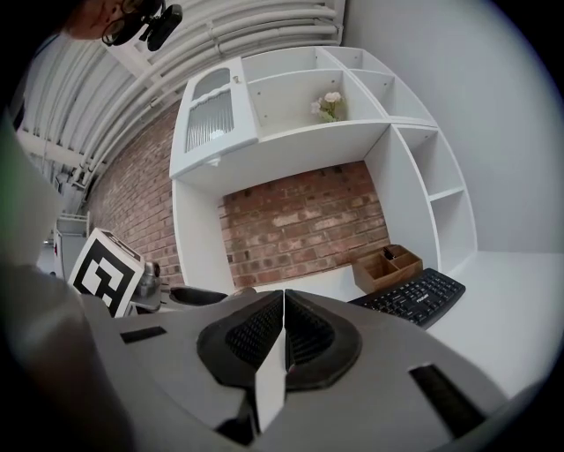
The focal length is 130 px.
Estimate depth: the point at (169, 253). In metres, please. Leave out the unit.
0.663
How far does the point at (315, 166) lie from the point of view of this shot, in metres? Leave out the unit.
0.512
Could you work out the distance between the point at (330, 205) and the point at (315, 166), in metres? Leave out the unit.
0.189
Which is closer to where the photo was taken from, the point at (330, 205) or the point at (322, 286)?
point at (322, 286)
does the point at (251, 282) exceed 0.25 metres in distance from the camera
yes
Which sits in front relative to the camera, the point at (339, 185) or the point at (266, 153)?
point at (266, 153)
